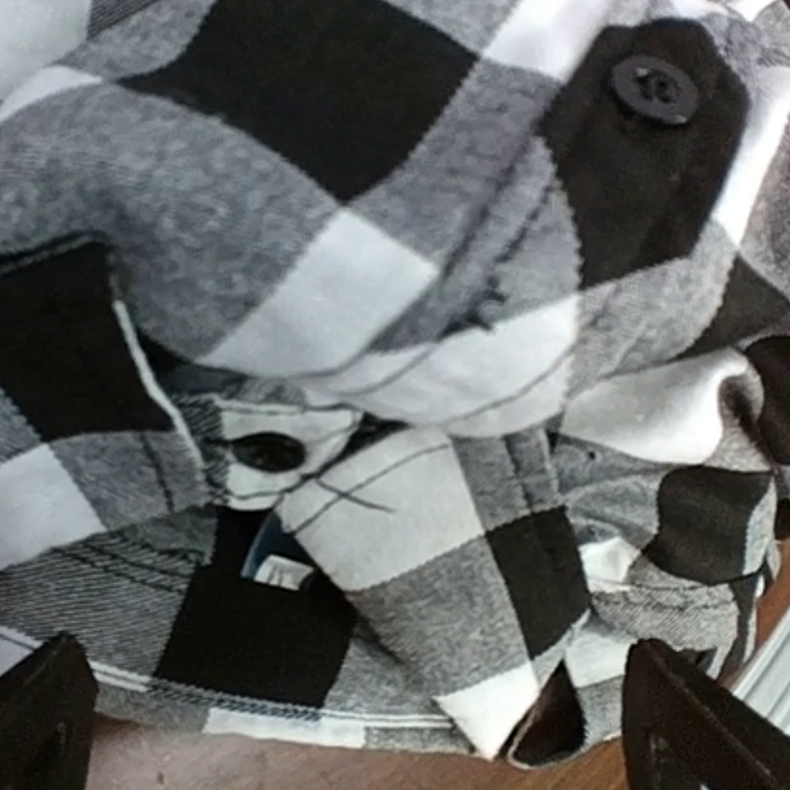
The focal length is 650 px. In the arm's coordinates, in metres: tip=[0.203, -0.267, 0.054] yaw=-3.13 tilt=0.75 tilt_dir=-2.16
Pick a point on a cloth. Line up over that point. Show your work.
Cloth: pixel (212, 204)
Spot straight below the gripper: (269, 626)
Offset right in the image ≈ -0.032 m
Offset up in the image ≈ 0.062 m
Image right, in the arm's axes = (cos(yaw), sin(yaw)) = (cos(-3.13), sin(-3.13)) = (-1.000, -0.012)
Image up, in the arm's axes = (-sin(yaw), cos(yaw)) = (0.012, -1.000)
Move = offset right * image right + offset up * image up = -0.032 * (-1.000, -0.012) + 0.062 * (0.012, -1.000) = (0.033, -0.062) m
Goal = tip + move = (0.203, -0.267) + (0.033, -0.062) = (0.236, -0.329) m
Distance to move = sqrt(0.033^2 + (-0.062)^2) = 0.070 m
Already lined up (within 0.02 m)? 0.070 >= 0.02, so no
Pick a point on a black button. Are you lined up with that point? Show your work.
Black button: pixel (656, 89)
Spot straight below the gripper: (269, 626)
Offset right in the image ≈ 0.021 m
Offset up in the image ≈ 0.084 m
Image right, in the arm's axes = (cos(yaw), sin(yaw)) = (cos(-3.13), sin(-3.13)) = (-1.000, -0.012)
Image up, in the arm's axes = (-sin(yaw), cos(yaw)) = (0.012, -1.000)
Move = offset right * image right + offset up * image up = 0.021 * (-1.000, -0.012) + 0.084 * (0.012, -1.000) = (-0.020, -0.084) m
Goal = tip + move = (0.203, -0.267) + (-0.020, -0.084) = (0.183, -0.351) m
Distance to move = sqrt((-0.020)^2 + (-0.084)^2) = 0.086 m
Lined up (within 0.02 m)? 0.086 >= 0.02, so no
